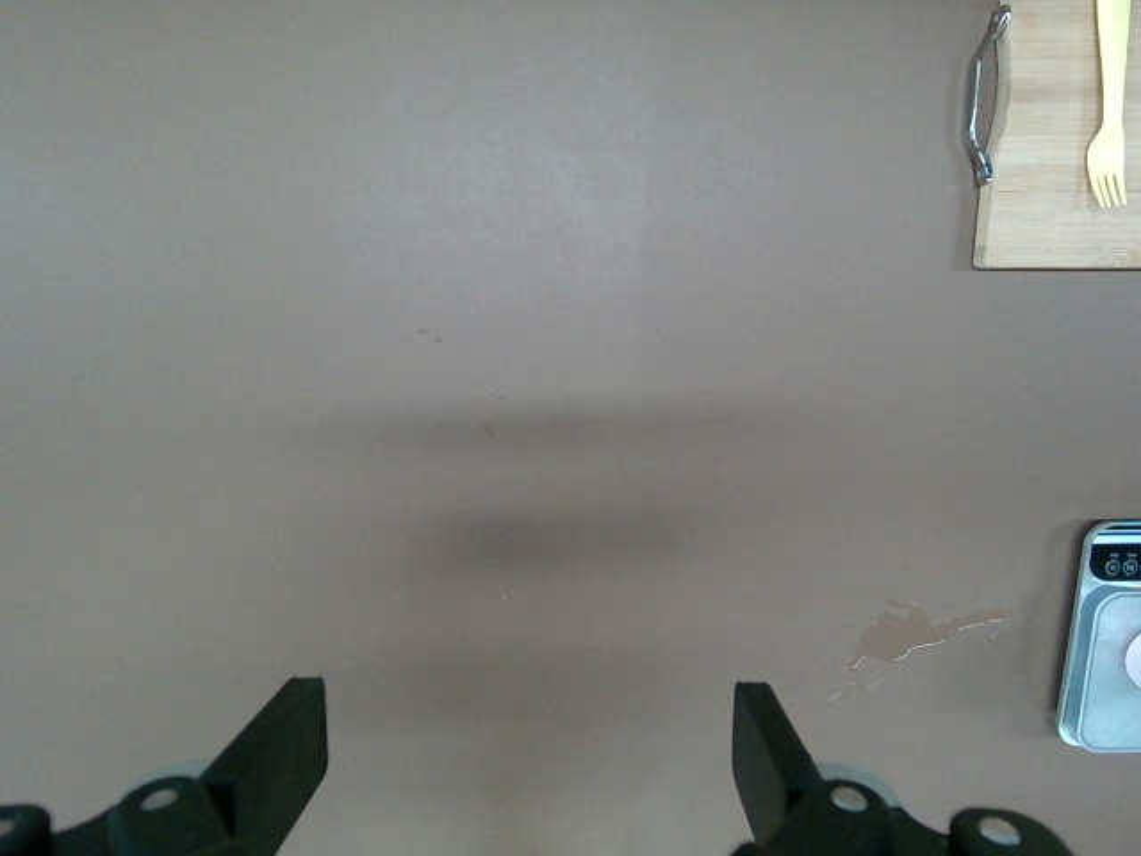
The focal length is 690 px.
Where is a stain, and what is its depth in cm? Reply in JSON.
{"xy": [911, 633], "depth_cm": 58.6}
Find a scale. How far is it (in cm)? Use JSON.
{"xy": [1106, 633], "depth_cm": 55.3}
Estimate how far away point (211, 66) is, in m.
0.479
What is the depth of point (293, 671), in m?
0.580
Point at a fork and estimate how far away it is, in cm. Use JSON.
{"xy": [1109, 107], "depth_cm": 48.5}
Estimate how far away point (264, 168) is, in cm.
49.5
